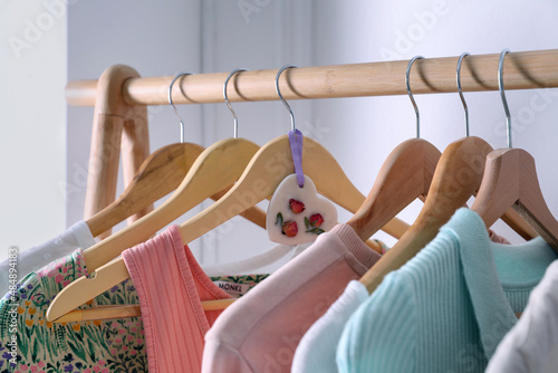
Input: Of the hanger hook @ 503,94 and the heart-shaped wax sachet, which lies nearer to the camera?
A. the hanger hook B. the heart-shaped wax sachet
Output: A.
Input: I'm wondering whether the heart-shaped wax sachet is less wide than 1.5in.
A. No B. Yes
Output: A.
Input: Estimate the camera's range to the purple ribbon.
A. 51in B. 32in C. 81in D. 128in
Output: B.
